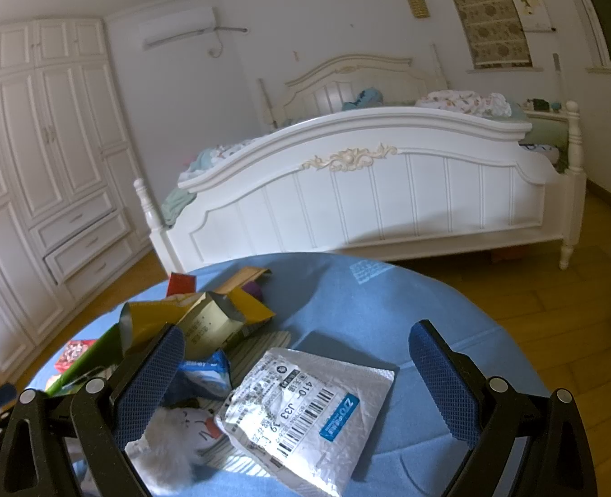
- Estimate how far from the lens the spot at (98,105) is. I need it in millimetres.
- 1795 mm
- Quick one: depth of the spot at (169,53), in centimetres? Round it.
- 217 cm
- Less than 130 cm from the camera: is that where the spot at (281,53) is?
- no
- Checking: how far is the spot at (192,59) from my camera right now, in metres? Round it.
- 2.33 m
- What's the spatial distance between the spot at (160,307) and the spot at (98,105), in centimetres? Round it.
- 277 cm
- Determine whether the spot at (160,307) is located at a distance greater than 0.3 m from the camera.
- no
